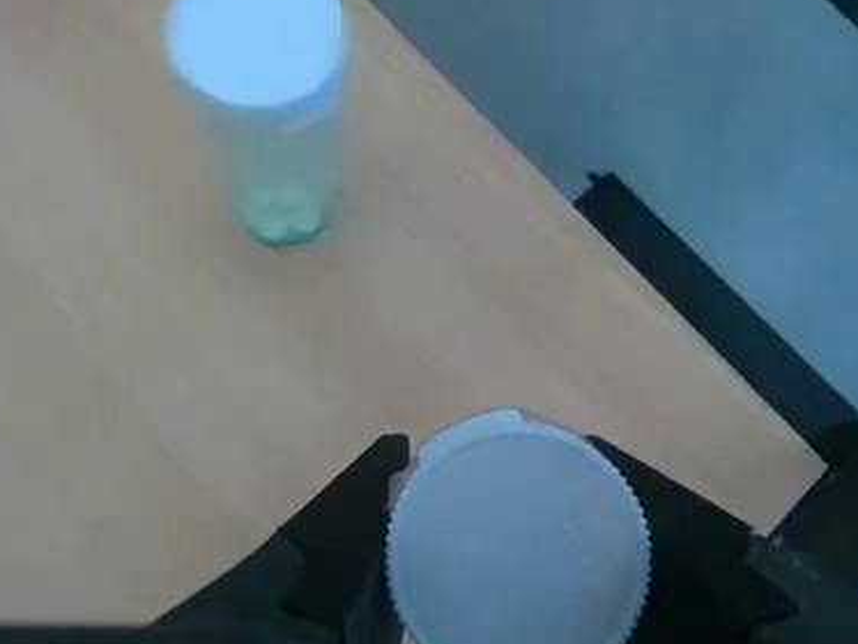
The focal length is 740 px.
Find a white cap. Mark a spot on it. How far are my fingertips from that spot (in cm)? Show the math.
Where the fingertips would meet: at (491, 459), depth ≈ 10.9 cm
White cap: at (258, 97), depth ≈ 10.6 cm
Forward = object depth - fingertip depth = 10.6 - 10.9 = -0.3 cm
Right of the fingertips ≈ -3.4 cm
Down from the fingertips ≈ -5.2 cm
Distance = √(forward² + right² + down²) = √((-0.3)² + (-3.4)² + (-5.2)²) = 6.2 cm
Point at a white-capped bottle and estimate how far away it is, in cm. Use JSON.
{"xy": [514, 548], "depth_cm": 7.3}
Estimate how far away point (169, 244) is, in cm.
16.3
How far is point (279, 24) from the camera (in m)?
0.108
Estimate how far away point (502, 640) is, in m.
0.074
